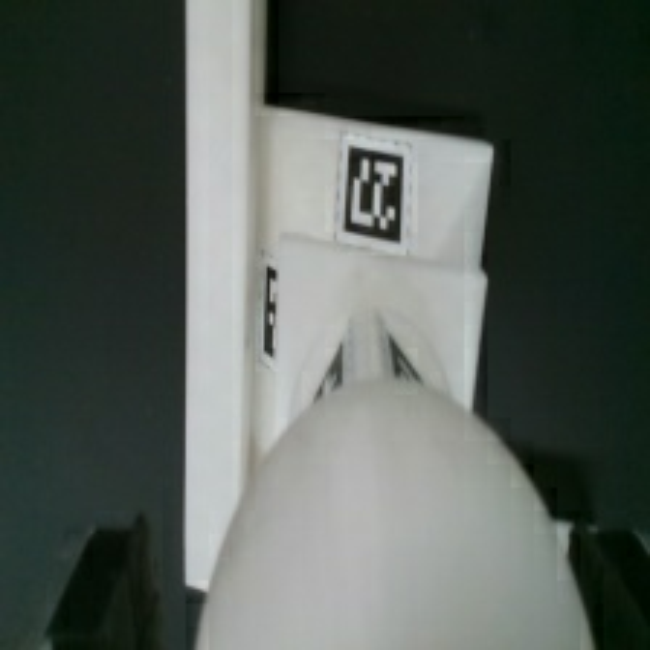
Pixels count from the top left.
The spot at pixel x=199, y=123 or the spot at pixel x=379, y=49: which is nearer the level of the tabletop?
It's the spot at pixel x=379, y=49.
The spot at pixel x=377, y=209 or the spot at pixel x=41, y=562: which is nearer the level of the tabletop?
It's the spot at pixel x=41, y=562.
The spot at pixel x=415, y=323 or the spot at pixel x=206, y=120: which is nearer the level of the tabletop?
The spot at pixel x=206, y=120 is lower.
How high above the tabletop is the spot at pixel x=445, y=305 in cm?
It's 6.5cm up.
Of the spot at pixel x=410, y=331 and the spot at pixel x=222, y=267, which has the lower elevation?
The spot at pixel x=222, y=267 is lower.
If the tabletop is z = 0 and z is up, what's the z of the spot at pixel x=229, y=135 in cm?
Its height is 3.1cm.
